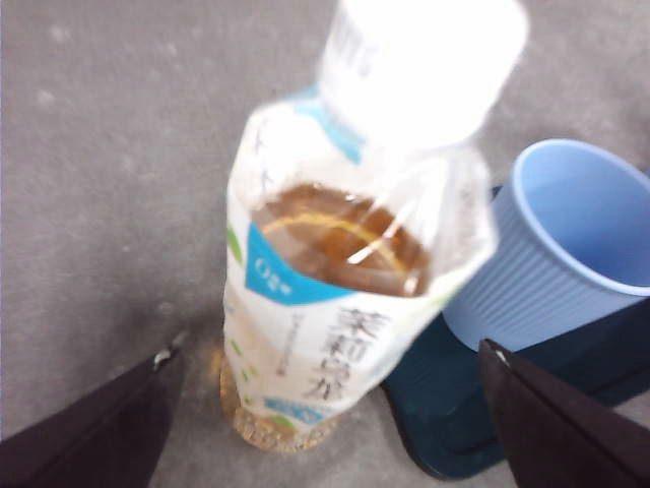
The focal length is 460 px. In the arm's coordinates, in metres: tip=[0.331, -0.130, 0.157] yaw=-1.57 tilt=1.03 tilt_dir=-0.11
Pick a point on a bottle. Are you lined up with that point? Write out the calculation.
Bottle: pixel (344, 276)
Spot straight below the gripper: (336, 355)
Error right in the image ≈ -0.005 m
Error up in the image ≈ -0.003 m
Image right, in the arm's axes = (cos(yaw), sin(yaw)) = (cos(-1.57), sin(-1.57)) = (0.001, -1.000)
Image up, in the arm's axes = (-sin(yaw), cos(yaw)) = (1.000, 0.001)
Move = error right × image right + error up × image up = -0.005 × (0.001, -1.000) + (-0.003) × (1.000, 0.001) = (-0.003, 0.005) m
New position = tip + move = (0.331, -0.130) + (-0.003, 0.005) = (0.328, -0.125) m
Distance to move = √((-0.003)² + 0.005²) = 0.006 m
Lined up (within 0.02 m)? 0.006 < 0.02, so yes
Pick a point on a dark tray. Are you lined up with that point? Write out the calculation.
Dark tray: pixel (456, 406)
Spot straight below the gripper: (336, 355)
Error right in the image ≈ 0.090 m
Error up in the image ≈ 0.034 m, ignoring height (the point only appears below the landing spot because of the viewpoint)
Image right, in the arm's axes = (cos(yaw), sin(yaw)) = (cos(-1.57), sin(-1.57)) = (0.001, -1.000)
Image up, in the arm's axes = (-sin(yaw), cos(yaw)) = (1.000, 0.001)
Move = error right × image right + error up × image up = 0.090 × (0.001, -1.000) + 0.034 × (1.000, 0.001) = (0.034, -0.090) m
New position = tip + move = (0.331, -0.130) + (0.034, -0.090) = (0.365, -0.220) m
Distance to move = √(0.034² + (-0.090)²) = 0.096 m
Lined up (within 0.02 m)? 0.096 ≥ 0.02, so no
